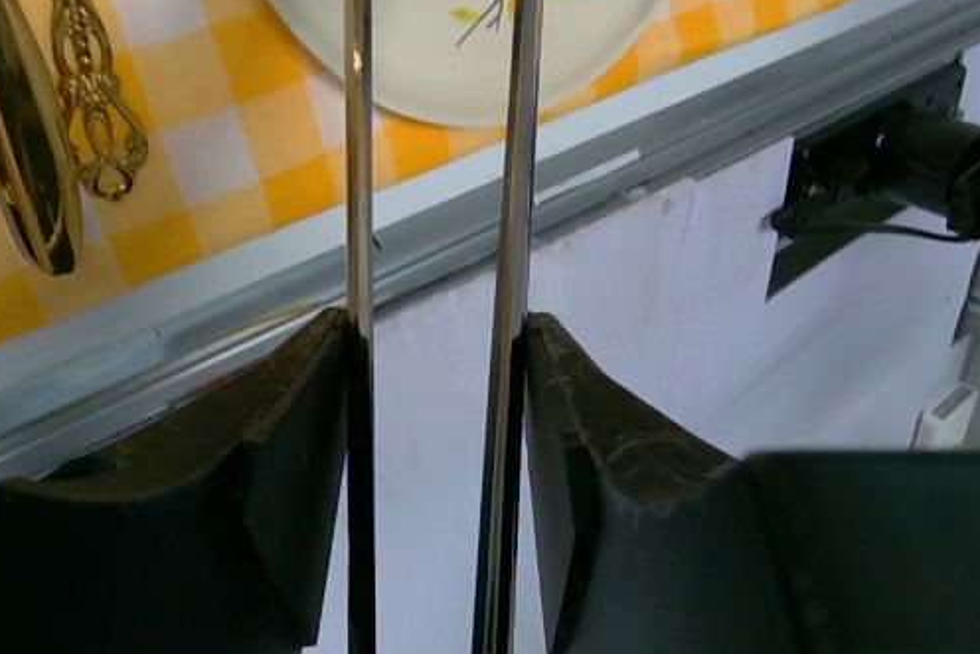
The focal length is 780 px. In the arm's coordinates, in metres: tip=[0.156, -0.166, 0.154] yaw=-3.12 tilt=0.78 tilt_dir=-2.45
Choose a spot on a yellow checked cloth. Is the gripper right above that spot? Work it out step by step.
Yellow checked cloth: at (240, 113)
Spot straight below the gripper: (190, 150)
Error right in the image ≈ 0.017 m
Error up in the image ≈ 0.010 m
Image right, in the arm's axes = (cos(yaw), sin(yaw)) = (cos(-3.12), sin(-3.12)) = (-1.000, -0.022)
Image up, in the arm's axes = (-sin(yaw), cos(yaw)) = (0.022, -1.000)
Move = error right × image right + error up × image up = 0.017 × (-1.000, -0.022) + 0.010 × (0.022, -1.000) = (-0.017, -0.010) m
Goal = tip + move = (0.156, -0.166) + (-0.017, -0.010) = (0.139, -0.176) m
Distance to move = √((-0.017)² + (-0.010)²) = 0.01972 m
Lined up (within 0.02 m)? 0.01972 < 0.02, so yes
